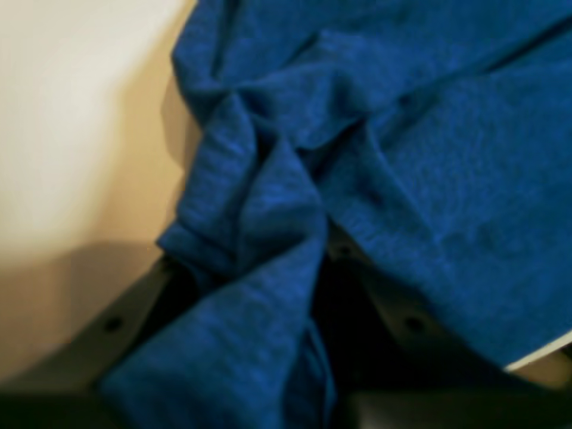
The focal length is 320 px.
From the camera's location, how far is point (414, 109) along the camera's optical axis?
11.5cm

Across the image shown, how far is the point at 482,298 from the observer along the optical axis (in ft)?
0.411

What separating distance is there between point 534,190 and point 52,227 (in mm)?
174

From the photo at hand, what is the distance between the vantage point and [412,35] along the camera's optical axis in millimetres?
110

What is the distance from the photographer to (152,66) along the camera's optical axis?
102mm

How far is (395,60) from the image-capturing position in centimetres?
11.0

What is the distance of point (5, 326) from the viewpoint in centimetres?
11.3

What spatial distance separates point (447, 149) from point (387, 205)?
0.093 feet

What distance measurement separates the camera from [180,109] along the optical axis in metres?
0.102

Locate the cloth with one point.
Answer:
(262, 250)

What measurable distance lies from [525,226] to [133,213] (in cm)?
14.4

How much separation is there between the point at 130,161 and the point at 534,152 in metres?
0.142

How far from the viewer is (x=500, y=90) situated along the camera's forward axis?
0.378 ft

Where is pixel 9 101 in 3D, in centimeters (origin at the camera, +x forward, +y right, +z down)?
(9.6, -8.7, -3.5)

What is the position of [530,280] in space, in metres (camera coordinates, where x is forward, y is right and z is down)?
(0.129, 0.094, 0.025)
